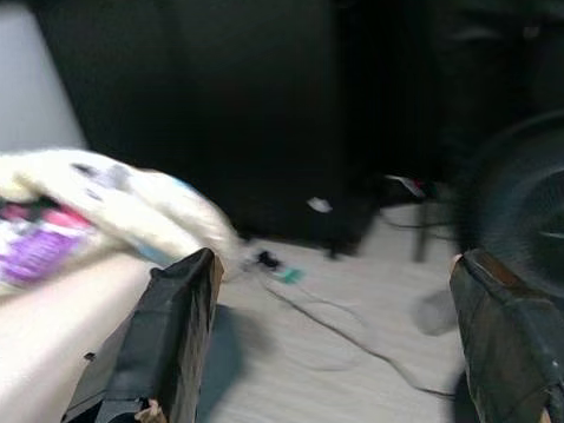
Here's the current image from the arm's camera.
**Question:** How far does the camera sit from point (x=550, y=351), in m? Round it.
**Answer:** 0.07 meters

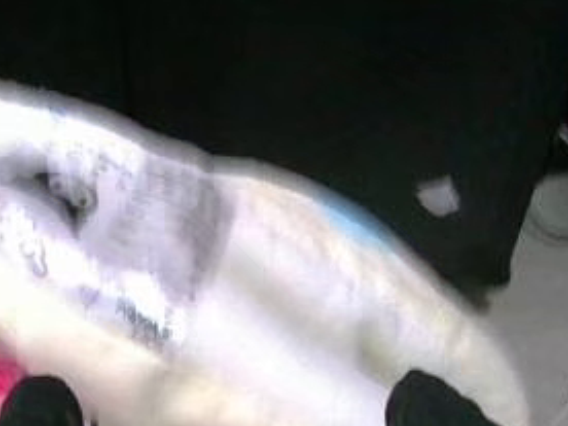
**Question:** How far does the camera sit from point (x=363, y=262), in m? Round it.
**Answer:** 0.40 meters

